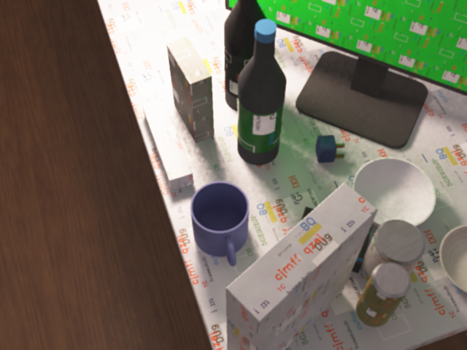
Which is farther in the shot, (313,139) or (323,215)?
(313,139)

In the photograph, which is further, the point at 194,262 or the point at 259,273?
the point at 194,262

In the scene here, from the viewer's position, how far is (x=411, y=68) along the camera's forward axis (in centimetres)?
103.9

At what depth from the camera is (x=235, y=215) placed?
102.9 cm

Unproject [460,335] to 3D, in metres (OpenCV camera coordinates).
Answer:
(0.628, 0.445, 1.683)

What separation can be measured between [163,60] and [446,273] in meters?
0.664

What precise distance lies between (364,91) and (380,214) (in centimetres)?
25.6

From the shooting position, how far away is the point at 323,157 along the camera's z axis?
1064mm

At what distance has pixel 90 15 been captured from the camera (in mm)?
2325

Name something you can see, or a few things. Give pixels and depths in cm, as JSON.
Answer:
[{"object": "mug", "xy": [220, 215], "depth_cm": 102.8}, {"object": "monitor", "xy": [379, 47], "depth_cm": 103.5}]

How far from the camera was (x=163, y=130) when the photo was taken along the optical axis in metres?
1.082

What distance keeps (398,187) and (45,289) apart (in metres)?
1.121

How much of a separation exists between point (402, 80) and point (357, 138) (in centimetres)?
16.4

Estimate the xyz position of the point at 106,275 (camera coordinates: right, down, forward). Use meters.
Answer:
(-0.370, 0.294, 1.771)

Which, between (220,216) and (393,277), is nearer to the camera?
(393,277)

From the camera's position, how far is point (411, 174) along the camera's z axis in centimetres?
104.4

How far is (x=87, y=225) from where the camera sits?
6.091ft

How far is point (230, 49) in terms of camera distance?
3.332 feet
